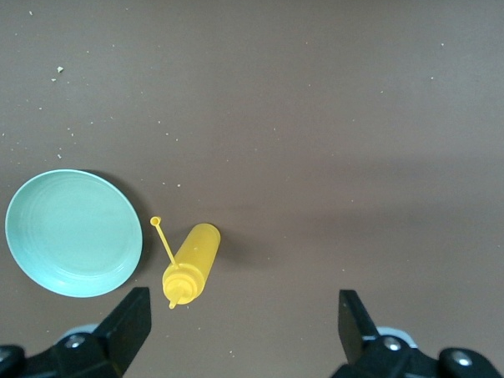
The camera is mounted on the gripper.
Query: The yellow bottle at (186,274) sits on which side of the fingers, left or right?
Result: The answer is left.
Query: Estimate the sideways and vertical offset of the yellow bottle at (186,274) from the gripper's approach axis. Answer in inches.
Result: Move 3.1 inches to the left and 2.6 inches down.
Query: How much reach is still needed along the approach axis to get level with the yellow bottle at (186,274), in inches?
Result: 7.2 inches in the pointing direction.
